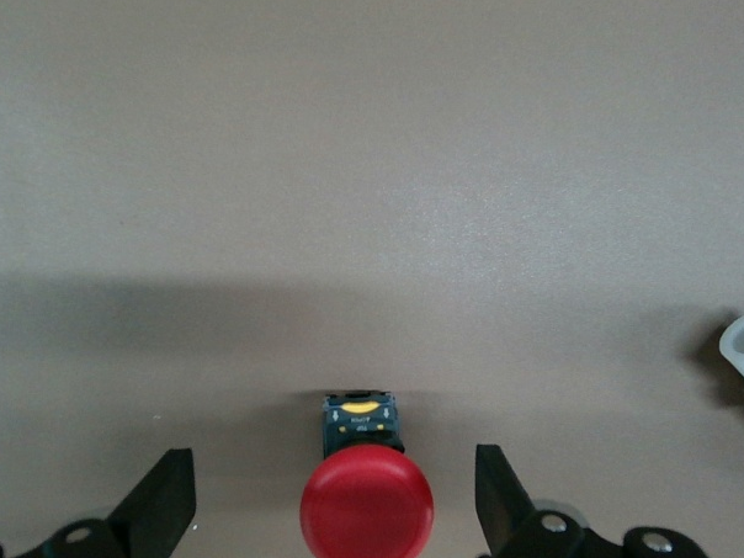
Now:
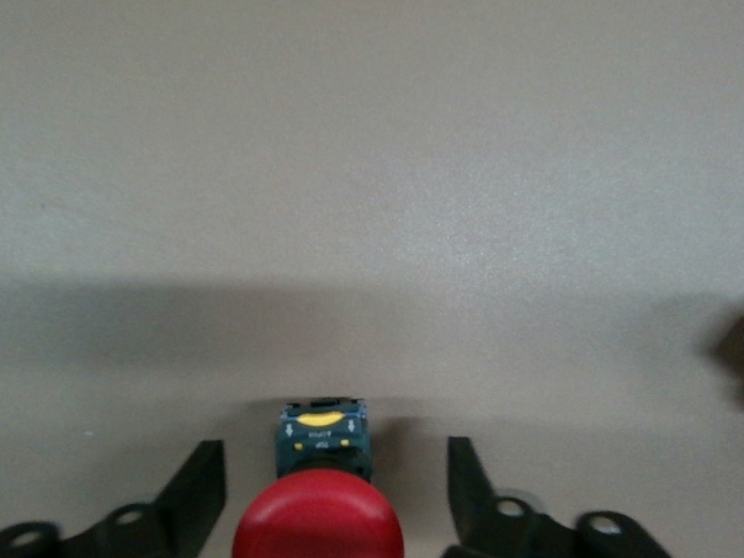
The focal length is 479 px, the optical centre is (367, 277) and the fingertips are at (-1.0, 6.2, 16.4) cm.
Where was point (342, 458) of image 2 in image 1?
[380, 439]
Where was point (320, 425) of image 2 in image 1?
[361, 412]
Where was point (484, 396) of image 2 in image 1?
[494, 391]
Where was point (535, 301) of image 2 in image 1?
[539, 310]
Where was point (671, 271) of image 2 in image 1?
[658, 286]
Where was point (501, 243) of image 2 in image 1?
[511, 259]
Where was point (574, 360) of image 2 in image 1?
[572, 361]
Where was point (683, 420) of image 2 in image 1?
[665, 415]
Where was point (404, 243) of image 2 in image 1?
[428, 259]
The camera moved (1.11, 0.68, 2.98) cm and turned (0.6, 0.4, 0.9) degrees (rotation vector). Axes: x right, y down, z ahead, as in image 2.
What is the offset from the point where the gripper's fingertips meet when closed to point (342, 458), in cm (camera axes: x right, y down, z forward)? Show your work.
Same point in image 1: (380, 439)
Lens distortion: small
With the camera's turn undone = (380, 439) rotated by (-0.6, -0.4, -0.9) degrees = (379, 444)
Shift in x = 379 − 342 = 37 px
Pixels from centre = 379 − 367 = 12 px
Depth = (focal length × move right − pixels from centre × move ahead) ÷ shift = (479 × 1.11 − 12 × 2.98) ÷ 37 = (531.69 − 35.76) ÷ 37 = 495.93 ÷ 37 = 13.4 cm
Right of the camera = (x − centre x) × depth ÷ focal length = (342 − 367) × 13.4 ÷ 479 = -0.7 cm
Down from the camera = (y − centre y) × depth ÷ focal length = (458 − 277) × 13.4 ÷ 479 = 5.1 cm
Offset = (right, down, depth) − fingertips = (-0.7, 5.1, 13.4) − (-1.0, 6.2, 16.4) = (0.3, -1.1, -3.0) cm
Between the fingers? maybe
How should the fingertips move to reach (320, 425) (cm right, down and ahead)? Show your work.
Same point in image 1: (361, 412)
Lens distortion: small
With the camera's turn undone = (361, 412) rotated by (-0.6, -0.4, -0.9) degrees = (360, 418)
Shift in x = 360 − 320 = 40 px
Pixels from centre = 360 − 367 = -7 px
Depth = (focal length × move right − pixels from centre × move ahead) ÷ shift = (479 × 1.11 − (-7) × 2.98) ÷ 40 = (531.69 − (-20.86)) ÷ 40 = 552.55 ÷ 40 = 13.8 cm
Right of the camera = (x − centre x) × depth ÷ focal length = (320 − 367) × 13.8 ÷ 479 = -1.4 cm
Down from the camera = (y − centre y) × depth ÷ focal length = (425 − 277) × 13.8 ÷ 479 = 4.3 cm
Offset = (right, down, depth) − fingertips = (-1.4, 4.3, 13.8) − (-1.0, 6.2, 16.4) = (-0.4, -1.9, -2.6) cm
Between the fingers? no
